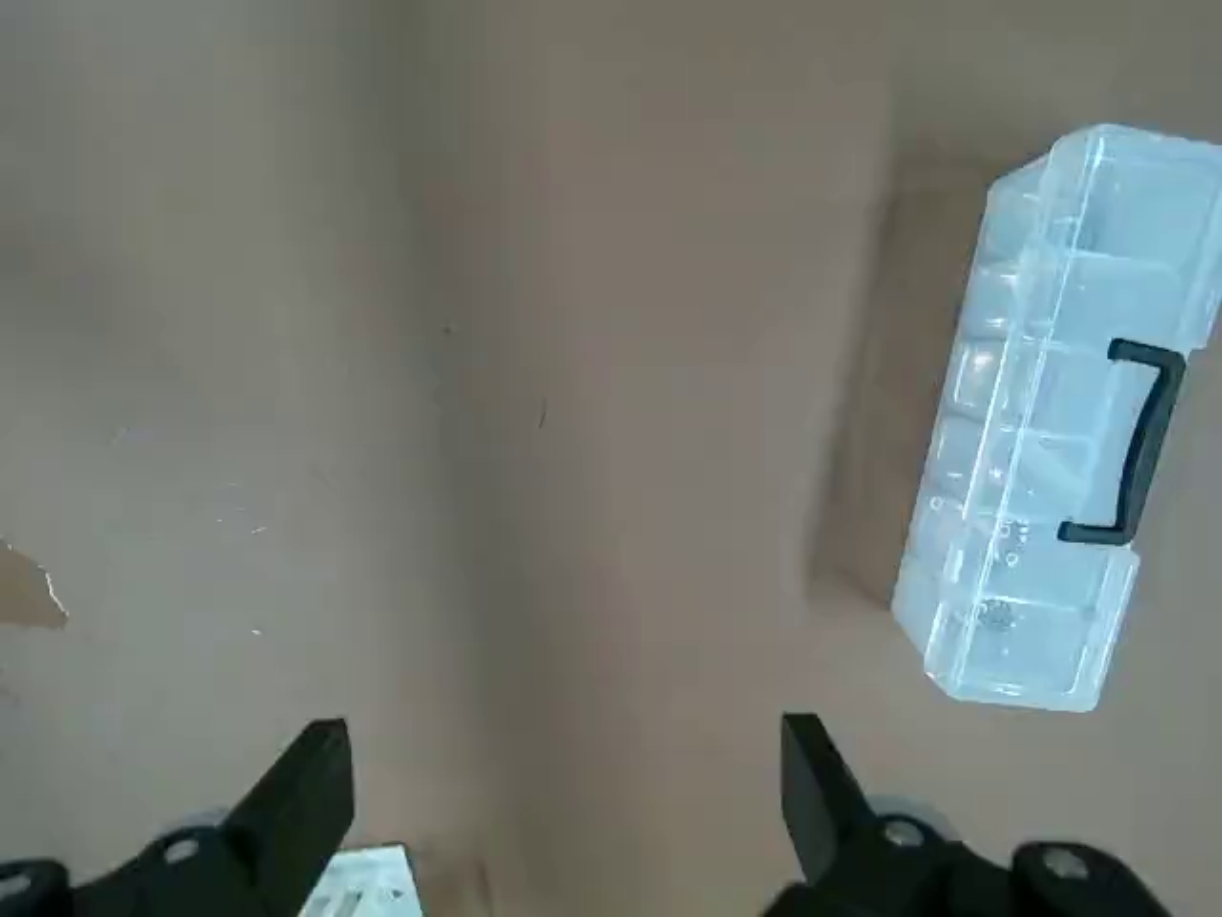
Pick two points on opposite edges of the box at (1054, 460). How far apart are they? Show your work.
Real span ≈ 36.8 cm
Endpoints: (997, 703), (1133, 129)
Apparent span = √((1133 - 997)² + (703 - 129)²) = 590 px
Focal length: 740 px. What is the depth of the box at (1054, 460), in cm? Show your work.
Distance = focal length × real span / apparent span = 740 × 36.8 / 590 = 46.2 cm
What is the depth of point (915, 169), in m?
0.538
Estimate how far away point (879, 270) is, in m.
0.552
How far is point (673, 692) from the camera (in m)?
0.620
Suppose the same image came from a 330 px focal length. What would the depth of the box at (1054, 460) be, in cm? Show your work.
Distance = focal length × real span / apparent span = 330 × 36.8 / 590 = 20.6 cm
